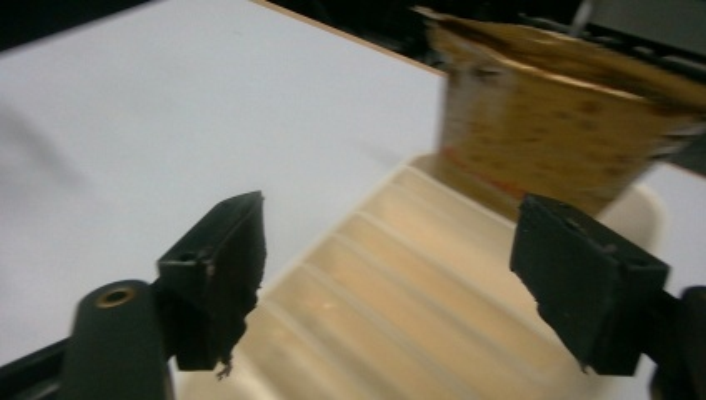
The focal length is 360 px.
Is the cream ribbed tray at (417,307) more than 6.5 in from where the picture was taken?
Yes
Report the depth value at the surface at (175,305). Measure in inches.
2.9 in
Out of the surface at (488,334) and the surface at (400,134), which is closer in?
The surface at (488,334)
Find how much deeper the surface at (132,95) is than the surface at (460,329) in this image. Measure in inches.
6.8 in
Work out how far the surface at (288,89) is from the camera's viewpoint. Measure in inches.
15.9 in
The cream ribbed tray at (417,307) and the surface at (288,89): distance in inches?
11.0 in
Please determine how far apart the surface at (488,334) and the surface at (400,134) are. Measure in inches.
7.9 in
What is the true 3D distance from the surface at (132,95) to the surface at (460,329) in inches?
16.0 in
